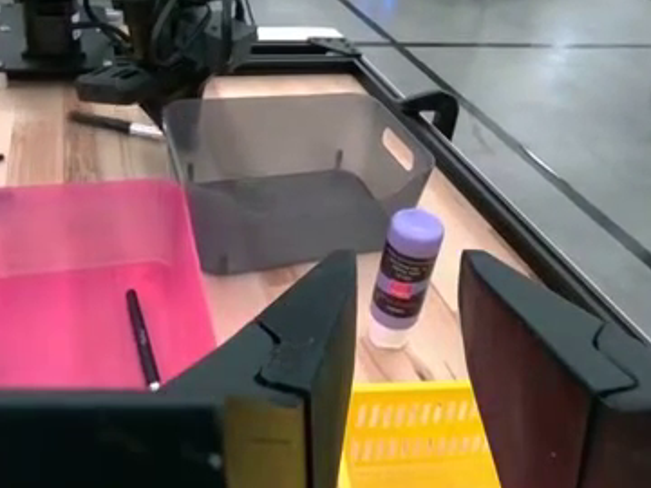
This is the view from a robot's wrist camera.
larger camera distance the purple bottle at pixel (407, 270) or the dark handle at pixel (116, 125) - the dark handle
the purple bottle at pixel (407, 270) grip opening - 1.3 inches
